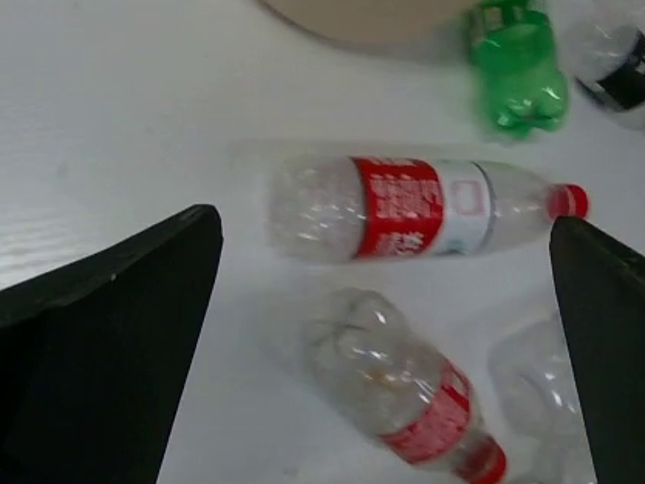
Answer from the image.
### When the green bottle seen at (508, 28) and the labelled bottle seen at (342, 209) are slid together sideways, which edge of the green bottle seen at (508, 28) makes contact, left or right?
Left

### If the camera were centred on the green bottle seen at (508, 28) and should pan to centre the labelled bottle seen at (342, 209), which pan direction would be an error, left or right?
Right

